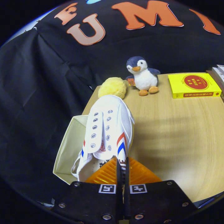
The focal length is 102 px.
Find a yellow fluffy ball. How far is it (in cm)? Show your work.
Location: (112, 87)
Opposite edges: (99, 87), (127, 88)
Apparent span = sqrt((127 - 99)^2 + (88 - 87)^2) = 28 px
Actual span: about 14.8 cm
Distance = focal length * actual span / apparent span = 102 * 14.8 / 28 = 53.9 cm
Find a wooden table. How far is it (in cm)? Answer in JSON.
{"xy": [194, 140], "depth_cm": 29.3}
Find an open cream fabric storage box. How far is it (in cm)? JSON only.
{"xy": [68, 146], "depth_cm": 31.1}
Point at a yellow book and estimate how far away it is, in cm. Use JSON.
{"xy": [194, 85], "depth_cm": 38.8}
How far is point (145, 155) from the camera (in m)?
0.338
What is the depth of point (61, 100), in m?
0.889
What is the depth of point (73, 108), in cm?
101.4
